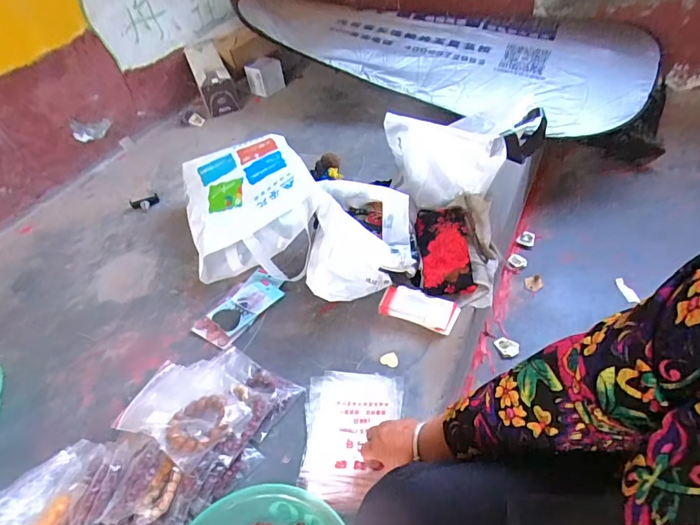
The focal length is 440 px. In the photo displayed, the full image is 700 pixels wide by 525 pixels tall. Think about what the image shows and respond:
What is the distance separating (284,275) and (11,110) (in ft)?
2.869

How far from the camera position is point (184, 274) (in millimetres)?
978

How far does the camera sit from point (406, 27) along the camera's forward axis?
5.083ft

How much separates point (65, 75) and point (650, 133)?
5.690 feet

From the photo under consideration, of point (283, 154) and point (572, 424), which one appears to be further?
point (283, 154)

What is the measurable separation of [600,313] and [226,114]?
132.3cm

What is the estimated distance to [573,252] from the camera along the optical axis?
1.121 metres

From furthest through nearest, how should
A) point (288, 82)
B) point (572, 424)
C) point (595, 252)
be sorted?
point (288, 82) > point (595, 252) > point (572, 424)

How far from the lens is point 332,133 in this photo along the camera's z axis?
4.127 ft

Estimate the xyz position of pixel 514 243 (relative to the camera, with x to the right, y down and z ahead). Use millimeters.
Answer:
(446, -51, 1182)

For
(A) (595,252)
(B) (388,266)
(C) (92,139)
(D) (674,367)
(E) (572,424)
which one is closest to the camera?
(D) (674,367)

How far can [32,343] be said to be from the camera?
2.946ft

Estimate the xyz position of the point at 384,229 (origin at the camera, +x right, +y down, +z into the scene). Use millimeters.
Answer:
(66, -62, 833)

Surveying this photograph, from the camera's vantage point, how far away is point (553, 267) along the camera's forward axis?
1.106 m

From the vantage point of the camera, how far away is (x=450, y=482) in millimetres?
407

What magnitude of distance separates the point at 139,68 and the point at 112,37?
0.117 metres

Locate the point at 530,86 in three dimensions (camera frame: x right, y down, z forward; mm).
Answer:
(544, -531, 1312)

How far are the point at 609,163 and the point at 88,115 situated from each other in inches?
62.40

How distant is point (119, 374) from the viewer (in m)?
0.805

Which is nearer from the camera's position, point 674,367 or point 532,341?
point 674,367

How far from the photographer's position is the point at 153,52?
5.035ft

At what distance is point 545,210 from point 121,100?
135.3 centimetres

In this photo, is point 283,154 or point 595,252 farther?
point 595,252
